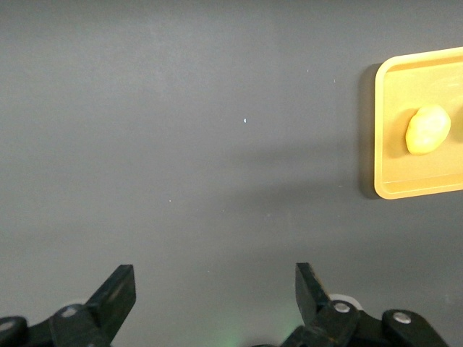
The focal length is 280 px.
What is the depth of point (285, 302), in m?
0.646
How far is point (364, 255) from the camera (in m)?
0.615
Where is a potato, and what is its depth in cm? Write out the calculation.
Location: (427, 131)
Endpoints: (411, 118), (442, 142)
Size in the image = sqrt((442 - 411)^2 + (142 - 118)^2) = 39 px
Real size ≈ 6.9 cm
Depth = focal length * real size / size in the image = 280 * 6.9 / 39 = 49.5 cm
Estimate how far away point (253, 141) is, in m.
0.538
